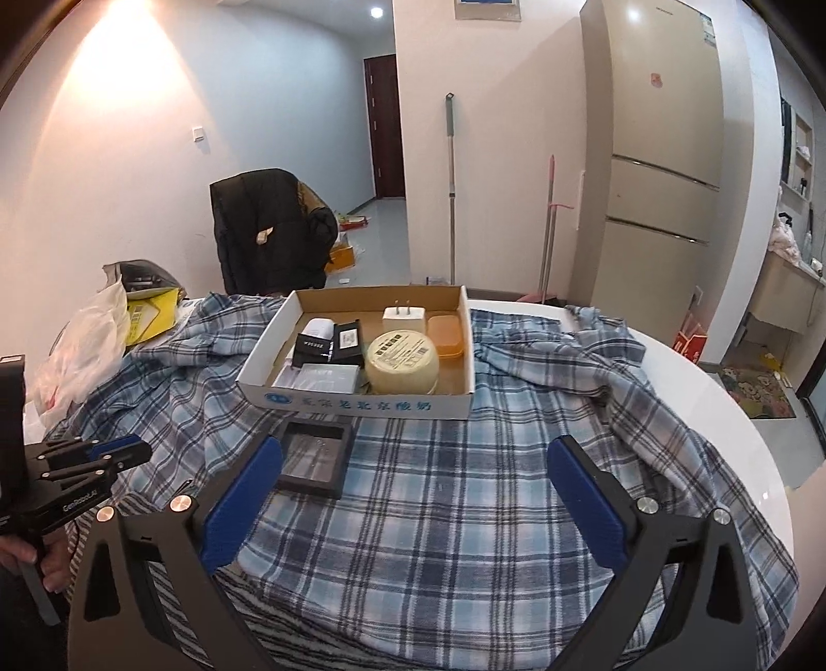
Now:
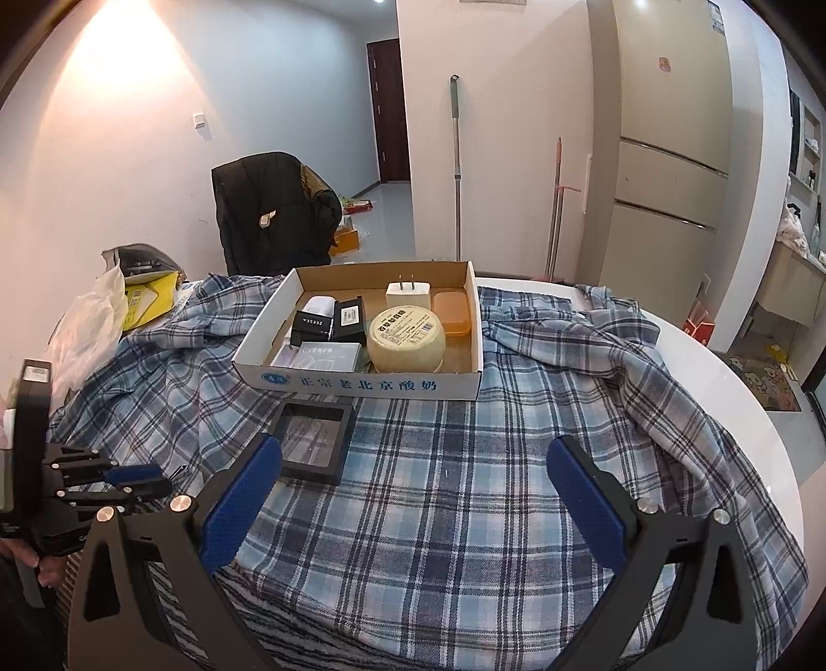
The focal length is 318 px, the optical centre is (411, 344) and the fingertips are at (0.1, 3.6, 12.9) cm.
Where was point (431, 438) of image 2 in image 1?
[426, 455]
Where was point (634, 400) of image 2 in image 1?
[619, 417]
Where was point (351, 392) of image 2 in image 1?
[351, 412]
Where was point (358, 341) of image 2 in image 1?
[356, 364]
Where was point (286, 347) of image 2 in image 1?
[287, 368]
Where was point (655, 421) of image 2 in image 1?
[639, 437]
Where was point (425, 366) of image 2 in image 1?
[419, 387]
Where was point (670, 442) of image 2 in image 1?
[653, 456]
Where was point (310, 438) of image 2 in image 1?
[312, 455]
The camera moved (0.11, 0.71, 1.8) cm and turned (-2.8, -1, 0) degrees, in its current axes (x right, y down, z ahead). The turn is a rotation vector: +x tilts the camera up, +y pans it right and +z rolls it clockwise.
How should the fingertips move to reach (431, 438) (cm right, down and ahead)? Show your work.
Same point in image 1: (426, 455)
Lens distortion: small
Corrected for the turn = (426, 455) rotated by (2.8, 1, 0) degrees = (431, 438)
Shift in x = 431 - 431 = 0 px, too small to triangulate
Depth: about 25.4 cm
Right of the camera: about 1.7 cm
Down from the camera: about 7.7 cm
From the fingertips = (right, down, depth) - fingertips = (1.7, 7.7, 25.4) - (0.1, 3.6, 12.9) = (1.6, 4.1, 12.5) cm
Between the fingers? no
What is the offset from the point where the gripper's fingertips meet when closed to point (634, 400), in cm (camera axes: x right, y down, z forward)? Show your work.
Same point in image 1: (619, 417)
Lens distortion: too large to triangulate
Depth: about 23.1 cm
Right of the camera: about 20.0 cm
Down from the camera: about 5.0 cm
From the fingertips = (right, down, depth) - fingertips = (20.0, 5.0, 23.1) - (0.1, 3.6, 12.9) = (19.9, 1.4, 10.2) cm
Between the fingers? no
